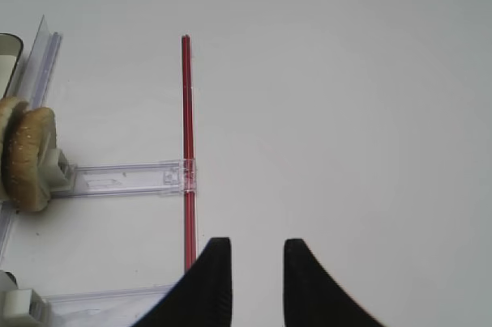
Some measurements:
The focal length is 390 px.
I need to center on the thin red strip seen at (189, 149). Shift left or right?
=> left
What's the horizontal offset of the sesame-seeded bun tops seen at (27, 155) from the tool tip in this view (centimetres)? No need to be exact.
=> left 18 cm
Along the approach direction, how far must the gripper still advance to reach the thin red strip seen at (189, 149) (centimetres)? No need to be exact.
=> about 30 cm
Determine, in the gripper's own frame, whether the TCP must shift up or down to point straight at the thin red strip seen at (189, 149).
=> down
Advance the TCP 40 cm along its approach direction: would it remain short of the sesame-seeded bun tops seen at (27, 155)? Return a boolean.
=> false
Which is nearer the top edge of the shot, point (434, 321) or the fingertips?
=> the fingertips
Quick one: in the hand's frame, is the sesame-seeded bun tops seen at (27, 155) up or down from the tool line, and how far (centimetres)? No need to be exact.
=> down 4 cm
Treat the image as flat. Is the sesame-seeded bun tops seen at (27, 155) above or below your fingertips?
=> above
